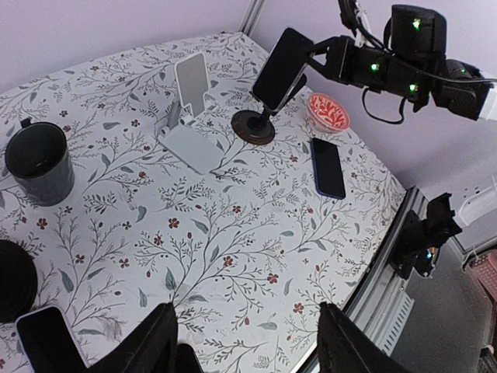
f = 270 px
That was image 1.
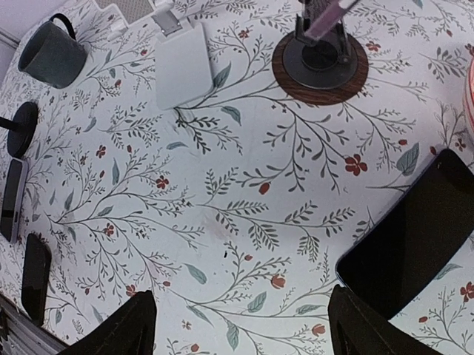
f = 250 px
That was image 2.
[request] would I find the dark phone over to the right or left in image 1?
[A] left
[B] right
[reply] [A]
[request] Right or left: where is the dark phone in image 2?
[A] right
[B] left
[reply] [B]
